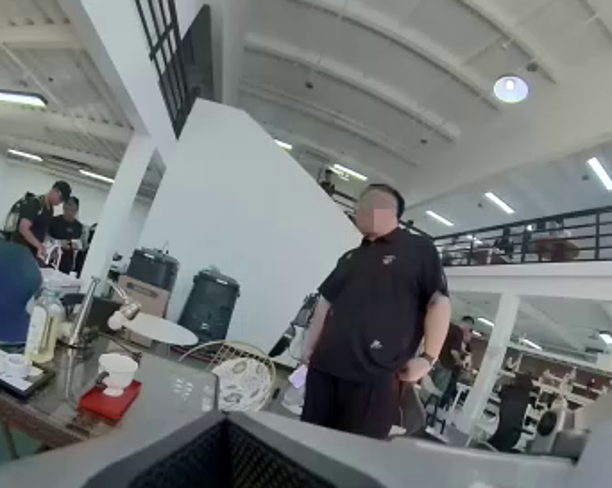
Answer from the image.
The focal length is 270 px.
[INFO] straight-line distance pixel (204, 138) to the cup located at (119, 372): 4.01 m.
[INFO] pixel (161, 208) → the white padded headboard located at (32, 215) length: Not in frame.
